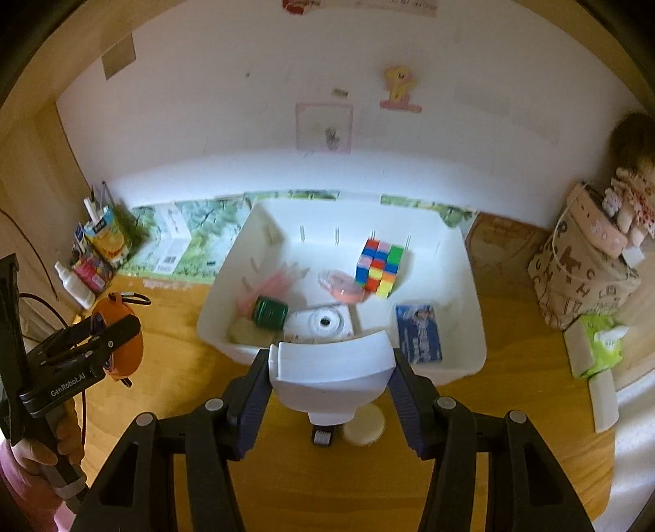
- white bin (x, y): (470, 286)
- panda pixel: Not in view
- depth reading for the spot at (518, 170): 0.26 metres
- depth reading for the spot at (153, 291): 0.38 metres
